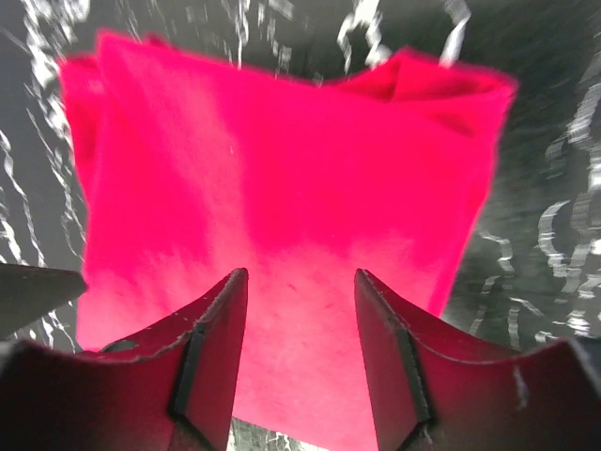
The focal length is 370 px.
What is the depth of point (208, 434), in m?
0.088
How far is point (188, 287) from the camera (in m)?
0.221
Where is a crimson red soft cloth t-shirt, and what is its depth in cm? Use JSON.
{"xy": [216, 168], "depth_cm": 19.8}
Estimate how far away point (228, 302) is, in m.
0.111
